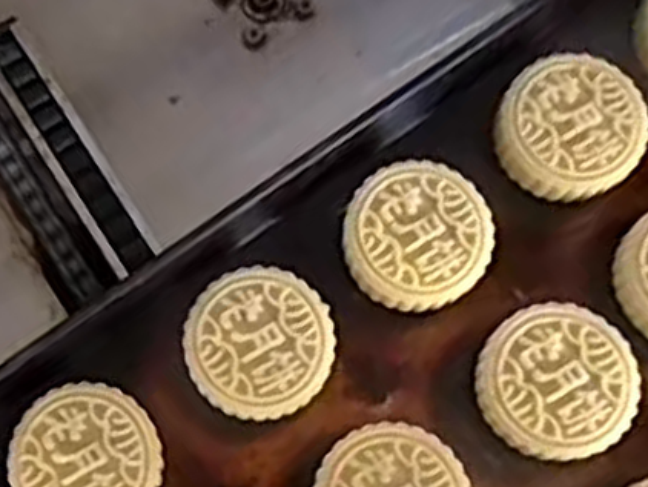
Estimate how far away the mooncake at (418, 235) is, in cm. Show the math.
Edges: (415, 159), (415, 313)
Actual size ~ 7.7 cm
Apparent size = 313 - 159 = 154 px
Focal length ~ 1030 px
Distance from the camera = focal length * actual size / apparent size = 1030 * 7.7 / 154 = 51.5 cm
